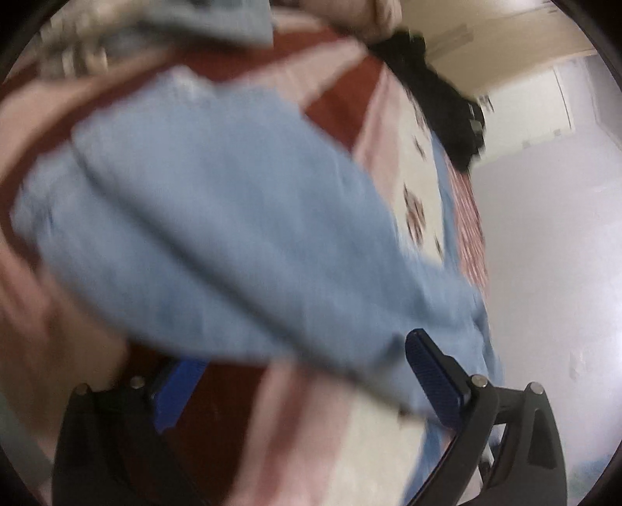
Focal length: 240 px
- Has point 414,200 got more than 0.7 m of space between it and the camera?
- no
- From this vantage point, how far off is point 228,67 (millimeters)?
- 157 mm
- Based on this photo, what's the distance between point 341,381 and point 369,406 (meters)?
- 0.044 m
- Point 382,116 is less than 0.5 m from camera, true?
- yes
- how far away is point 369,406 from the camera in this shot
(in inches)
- 6.4 in
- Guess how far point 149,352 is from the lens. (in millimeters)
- 85 mm
